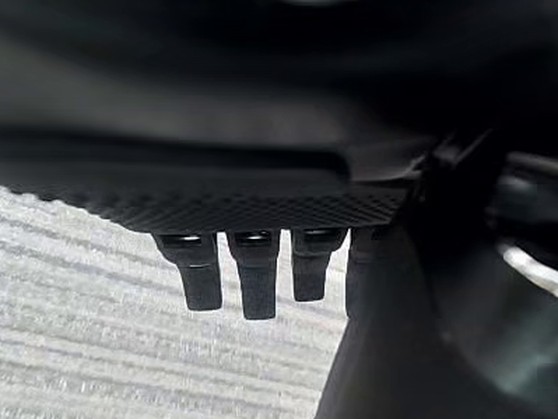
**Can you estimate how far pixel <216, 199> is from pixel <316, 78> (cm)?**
3 centimeters

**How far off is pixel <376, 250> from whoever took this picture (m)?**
0.08 meters

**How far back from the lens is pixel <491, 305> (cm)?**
6 centimeters

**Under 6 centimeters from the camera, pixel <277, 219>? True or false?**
false

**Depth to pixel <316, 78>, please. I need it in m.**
0.05 meters

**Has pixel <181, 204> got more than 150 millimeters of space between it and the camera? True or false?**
false

